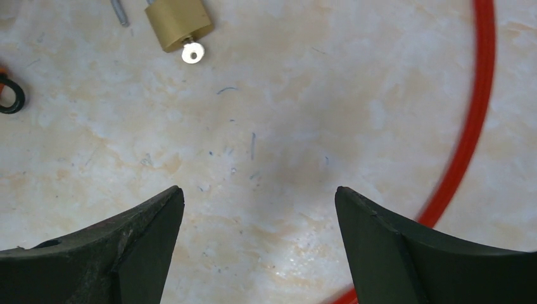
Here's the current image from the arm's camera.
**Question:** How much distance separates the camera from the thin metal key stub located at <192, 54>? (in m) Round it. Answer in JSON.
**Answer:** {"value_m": 0.24}

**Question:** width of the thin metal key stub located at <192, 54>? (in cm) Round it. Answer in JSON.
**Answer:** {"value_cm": 2}

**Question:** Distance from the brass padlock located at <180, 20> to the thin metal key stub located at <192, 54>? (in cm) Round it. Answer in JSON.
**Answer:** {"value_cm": 3}

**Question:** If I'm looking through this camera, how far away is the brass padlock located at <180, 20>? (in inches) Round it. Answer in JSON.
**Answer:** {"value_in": 9}

